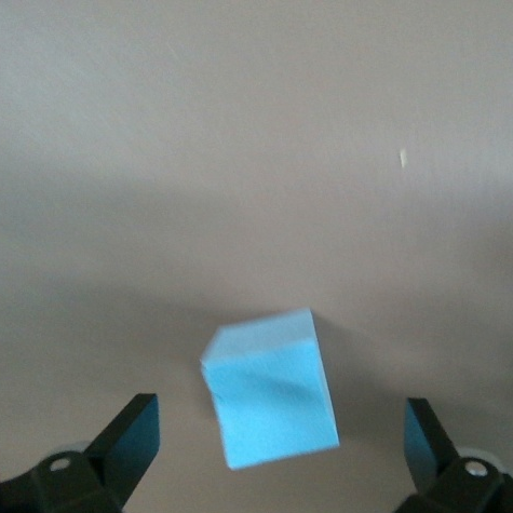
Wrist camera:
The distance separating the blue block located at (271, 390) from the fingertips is 4 cm.
